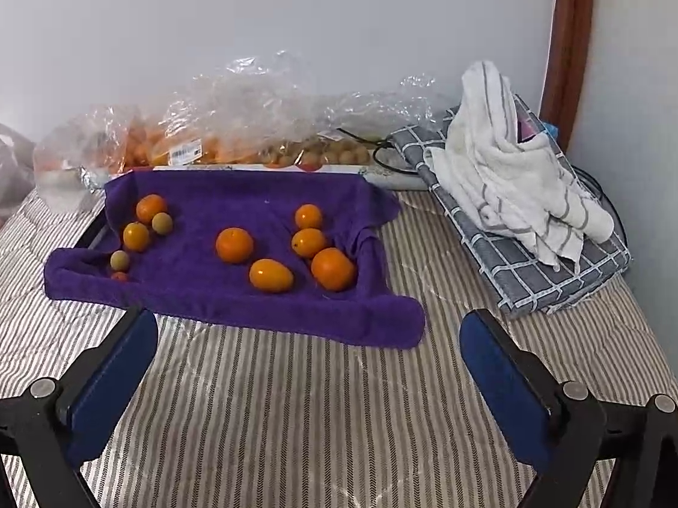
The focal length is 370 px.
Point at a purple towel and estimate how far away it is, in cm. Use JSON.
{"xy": [180, 278], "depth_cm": 36.8}
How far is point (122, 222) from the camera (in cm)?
43.1
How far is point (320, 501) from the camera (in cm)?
19.4
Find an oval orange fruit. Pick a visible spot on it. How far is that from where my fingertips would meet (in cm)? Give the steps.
Where the fingertips would meet: at (312, 306), depth: about 12.9 cm
Oval orange fruit: at (273, 278), depth: about 34.1 cm
Ahead = object depth - fingertip depth = 34.1 - 12.9 = 21.2 cm
Right of the fingertips: about -3.5 cm
Down from the fingertips: about 3.2 cm
Straight-line distance = sqrt(ahead^2 + right^2 + down^2) = sqrt(21.2^2 + (-3.5)^2 + 3.2^2) = 21.7 cm
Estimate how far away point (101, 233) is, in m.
0.415
